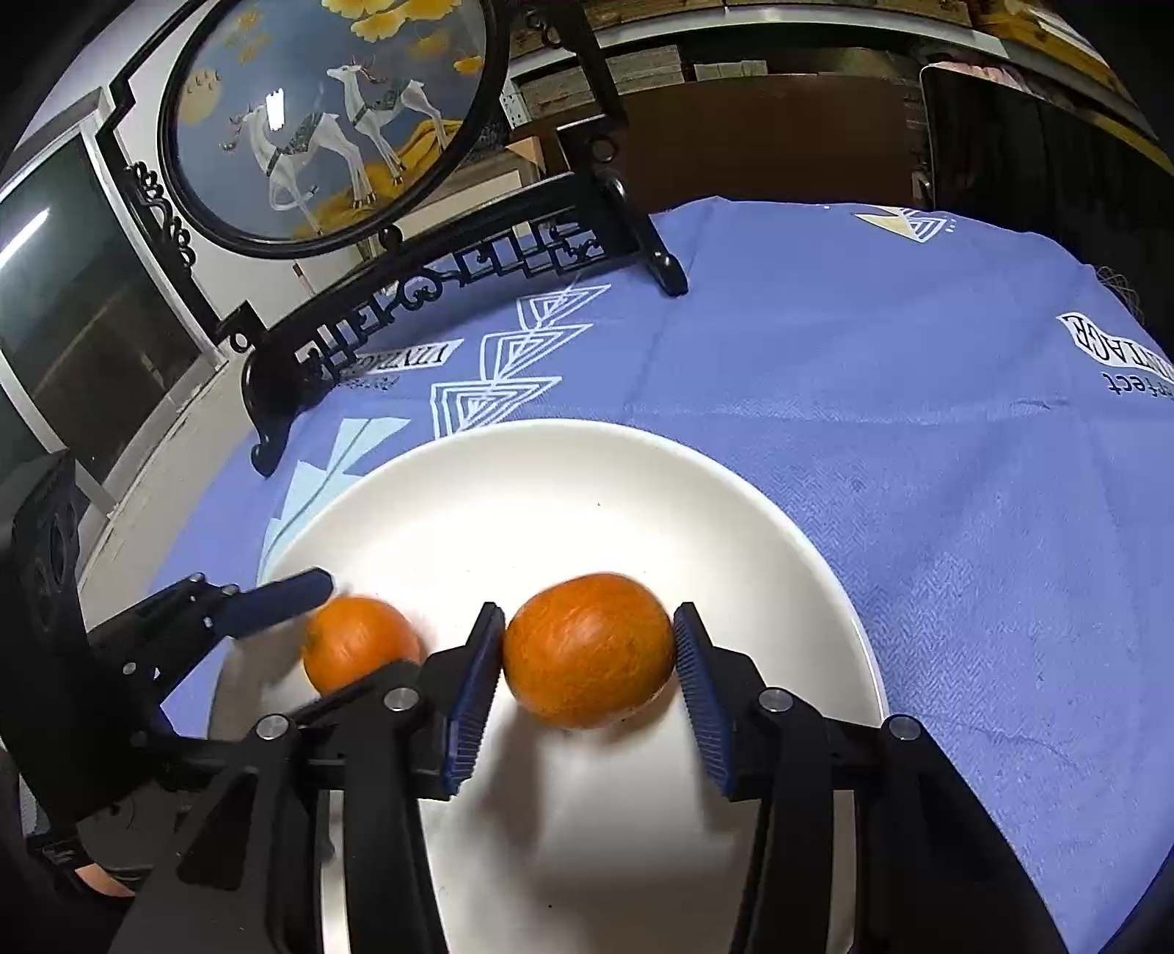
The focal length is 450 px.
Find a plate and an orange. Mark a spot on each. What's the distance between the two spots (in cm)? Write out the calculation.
Plate: at (577, 842), depth ≈ 10.5 cm
Orange: at (588, 647), depth ≈ 10.0 cm
Offset in the image plane ≈ 6.7 cm
Depth offset = 10.5 - 10.0 = 0.5 cm
Straight-line distance = √(offset in the image plane² + depth offset²) = √(6.7² + 0.5²) = 6.7 cm
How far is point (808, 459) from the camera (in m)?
0.173
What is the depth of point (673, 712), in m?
0.123
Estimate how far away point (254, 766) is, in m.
0.050
